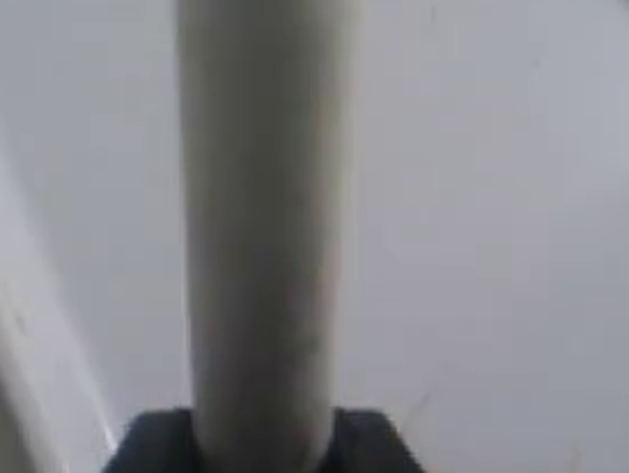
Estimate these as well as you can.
The spot at x=58, y=281 lies at roughly 25.4 centimeters from the camera.
The stick at x=260, y=37 lies at roughly 7.9 centimeters from the camera.
The tray at x=554, y=152 lies at roughly 27.5 centimeters from the camera.
The spot at x=74, y=375 lies at roughly 24.4 centimeters from the camera.
The spot at x=340, y=437 lies at roughly 10.8 centimeters from the camera.
The spot at x=265, y=407 lies at roughly 10.5 centimeters from the camera.
From the spot at x=340, y=437 to the tray at x=554, y=152 it is 18.0 centimeters.
The spot at x=74, y=375 and the stick at x=260, y=37 sit about 17.8 centimeters from each other.
